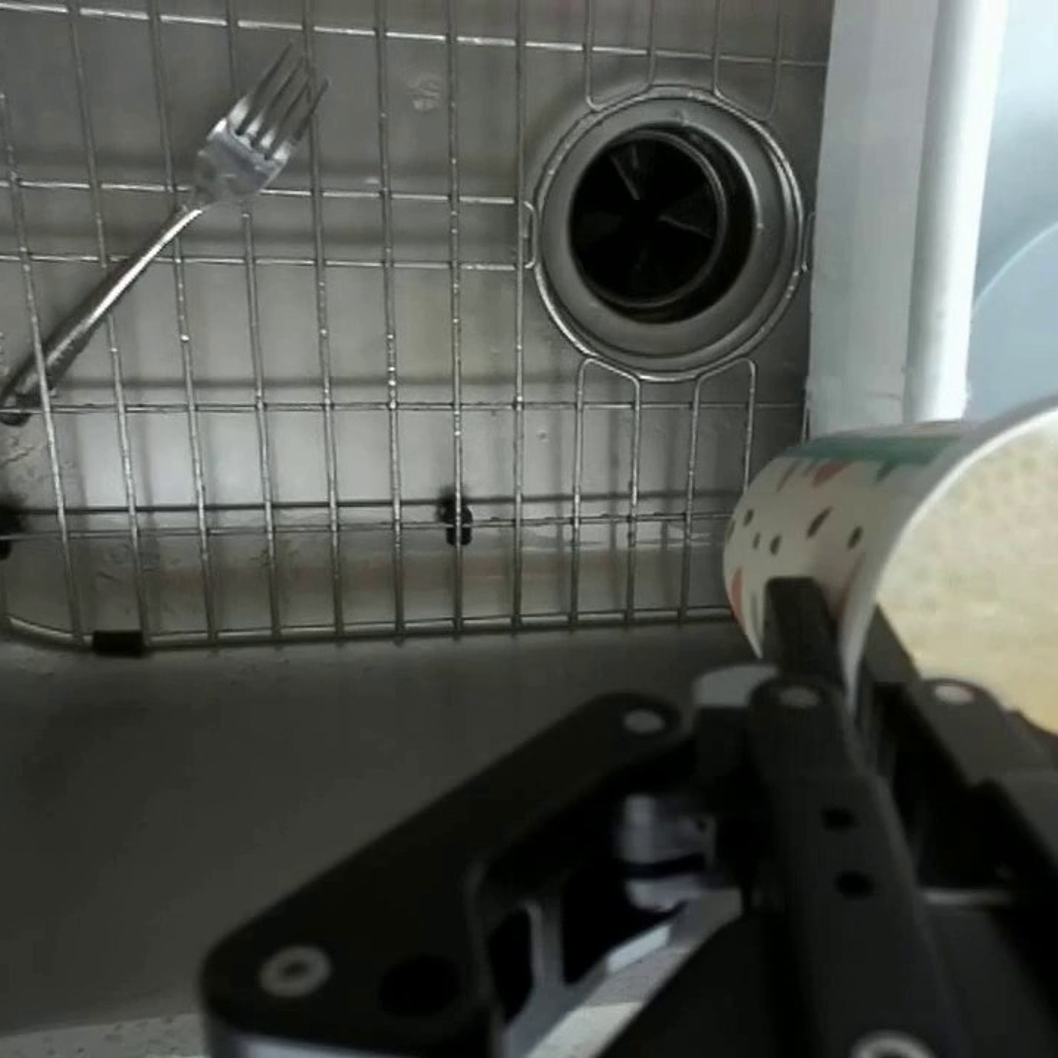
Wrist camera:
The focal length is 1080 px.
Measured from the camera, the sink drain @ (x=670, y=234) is 0.50 m away.
